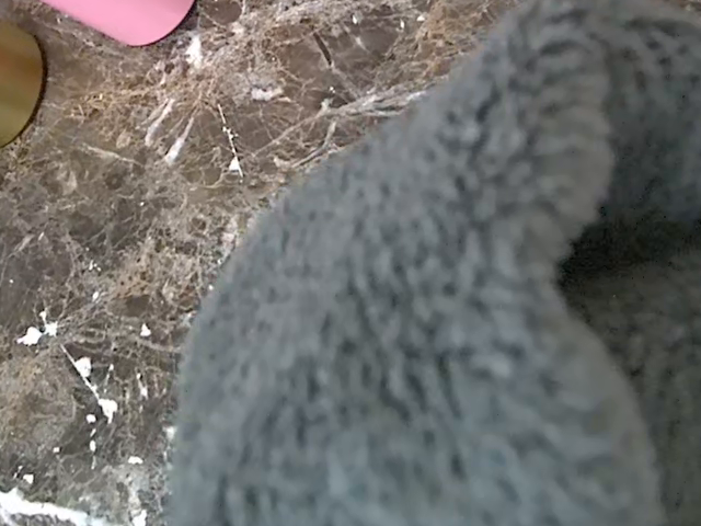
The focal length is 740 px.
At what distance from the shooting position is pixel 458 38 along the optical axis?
0.282 metres

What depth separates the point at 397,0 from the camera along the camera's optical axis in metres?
0.293

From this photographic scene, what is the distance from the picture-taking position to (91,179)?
352 millimetres

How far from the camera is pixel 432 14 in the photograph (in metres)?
0.287

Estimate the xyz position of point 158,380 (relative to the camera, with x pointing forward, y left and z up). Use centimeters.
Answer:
(32.7, 8.2, -4.4)

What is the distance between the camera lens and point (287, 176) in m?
0.309

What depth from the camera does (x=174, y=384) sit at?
12.71 inches

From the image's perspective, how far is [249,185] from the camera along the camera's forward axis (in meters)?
0.315

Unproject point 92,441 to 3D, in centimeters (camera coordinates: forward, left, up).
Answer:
(33.9, 11.3, -6.9)

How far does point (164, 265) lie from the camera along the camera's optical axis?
0.330 meters

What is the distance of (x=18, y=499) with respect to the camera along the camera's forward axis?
0.353 meters

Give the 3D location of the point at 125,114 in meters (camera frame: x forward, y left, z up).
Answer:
(0.347, 0.109, 0.068)
